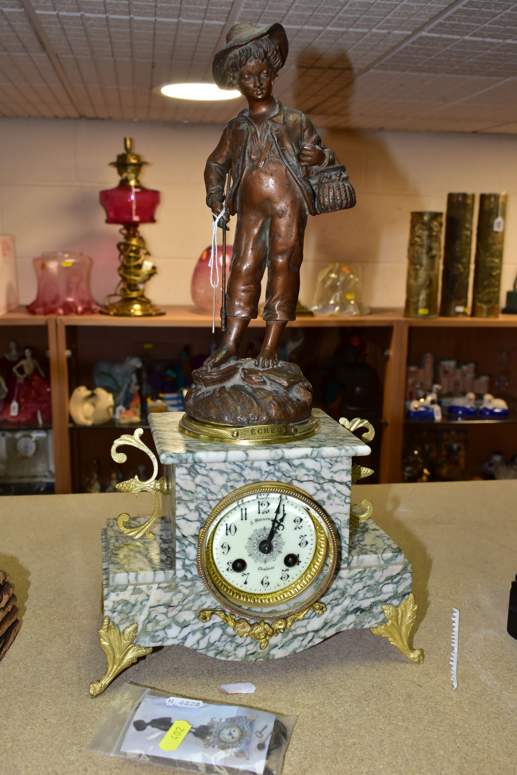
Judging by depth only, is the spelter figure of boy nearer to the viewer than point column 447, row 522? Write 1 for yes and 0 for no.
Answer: 1
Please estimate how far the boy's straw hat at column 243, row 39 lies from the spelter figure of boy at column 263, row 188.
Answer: 13.6 cm
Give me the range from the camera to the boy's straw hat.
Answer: 97.3 cm
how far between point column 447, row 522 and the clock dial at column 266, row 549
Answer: 36.2 cm
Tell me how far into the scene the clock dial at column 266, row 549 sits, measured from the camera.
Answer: 98.4 cm
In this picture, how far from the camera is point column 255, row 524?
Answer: 98.4 cm
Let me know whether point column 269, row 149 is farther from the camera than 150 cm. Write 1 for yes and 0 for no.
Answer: 0
